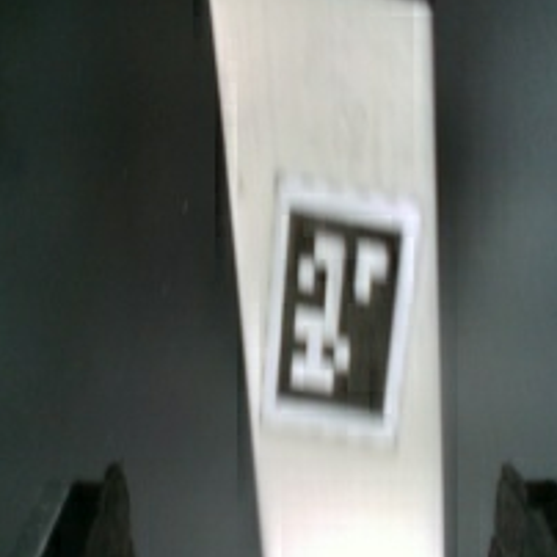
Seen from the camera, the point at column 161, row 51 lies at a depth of 10.5 cm.
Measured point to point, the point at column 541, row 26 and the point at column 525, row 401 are 5.7 cm apart.
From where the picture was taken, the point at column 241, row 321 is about 11.4 cm away.
